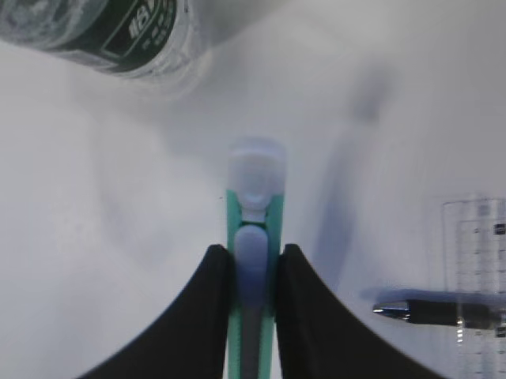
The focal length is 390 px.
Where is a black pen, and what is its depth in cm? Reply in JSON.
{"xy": [473, 316], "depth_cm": 19.6}
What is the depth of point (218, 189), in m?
0.212
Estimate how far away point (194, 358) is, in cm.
6.5
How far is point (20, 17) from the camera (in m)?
0.105
